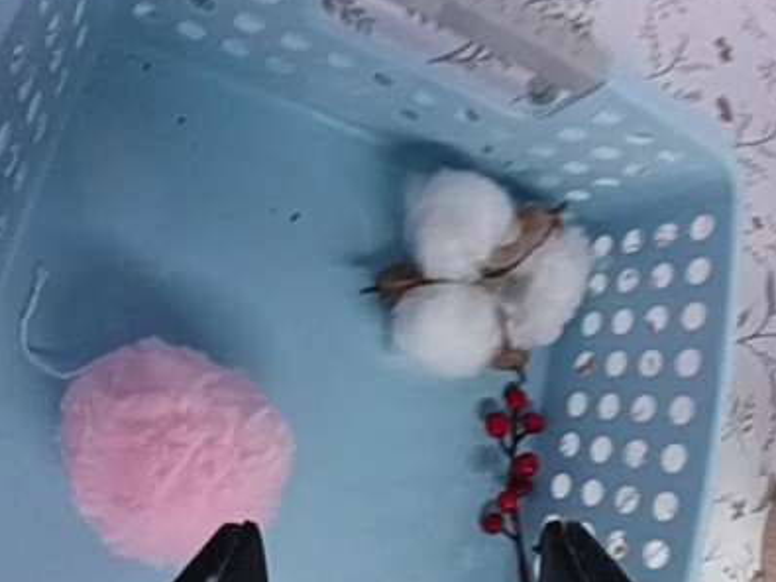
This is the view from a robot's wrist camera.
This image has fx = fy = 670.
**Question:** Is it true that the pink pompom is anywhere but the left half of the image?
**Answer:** no

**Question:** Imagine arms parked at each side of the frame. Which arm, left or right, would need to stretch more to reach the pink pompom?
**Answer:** right

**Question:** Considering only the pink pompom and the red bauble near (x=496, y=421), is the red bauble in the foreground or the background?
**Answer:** the background

